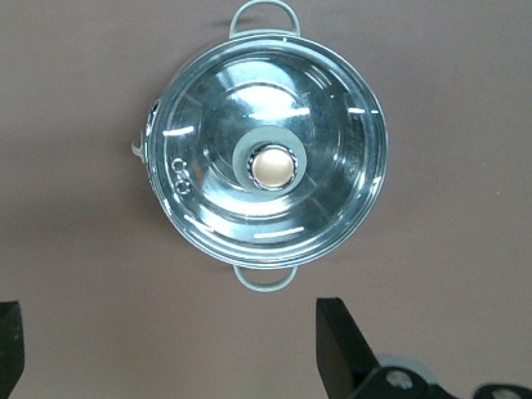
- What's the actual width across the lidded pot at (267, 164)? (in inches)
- Probably around 9.9 in.
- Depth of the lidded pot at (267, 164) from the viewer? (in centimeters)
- About 46.2 cm from the camera.
